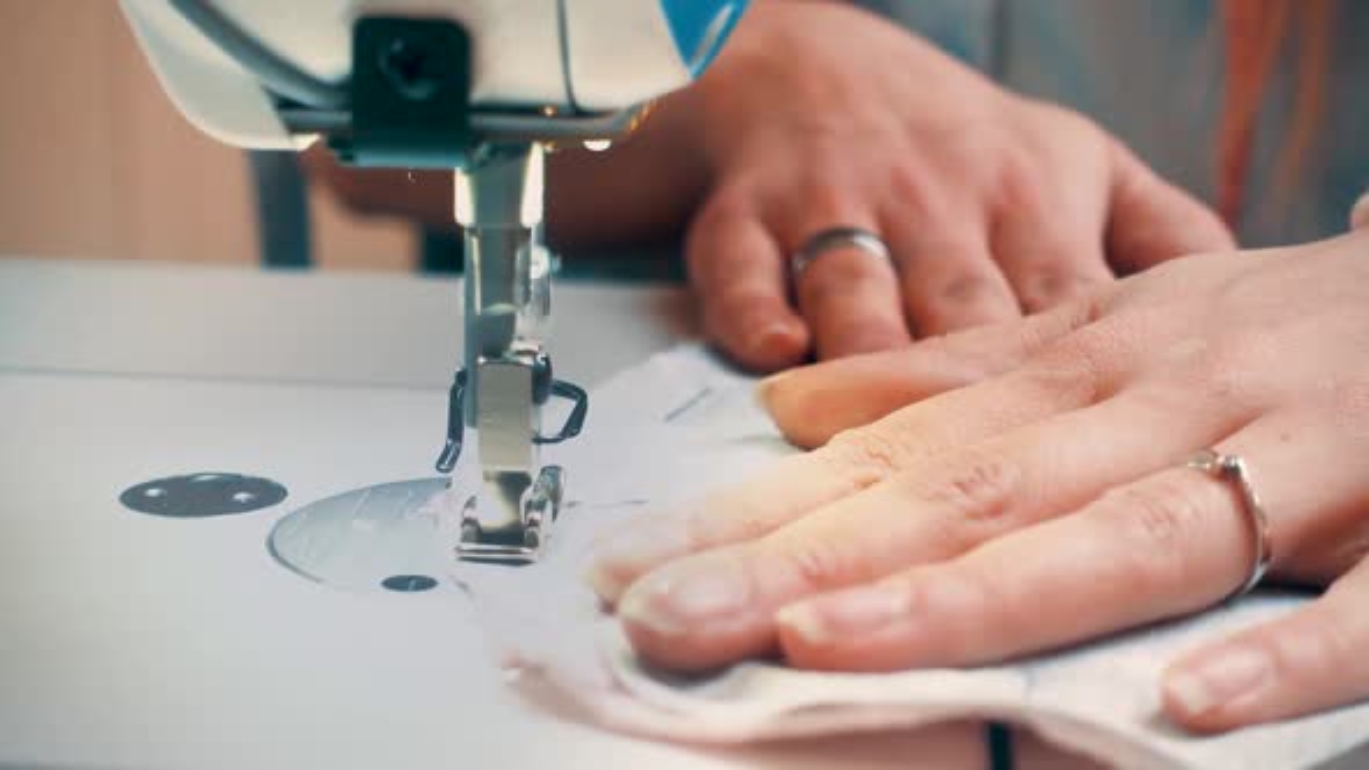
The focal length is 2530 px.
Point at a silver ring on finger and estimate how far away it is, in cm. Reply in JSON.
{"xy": [1249, 509], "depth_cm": 35.5}
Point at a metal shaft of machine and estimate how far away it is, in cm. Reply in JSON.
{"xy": [502, 335], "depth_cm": 36.5}
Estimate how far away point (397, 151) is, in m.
0.35
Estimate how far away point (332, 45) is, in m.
0.35
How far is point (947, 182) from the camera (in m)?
0.54
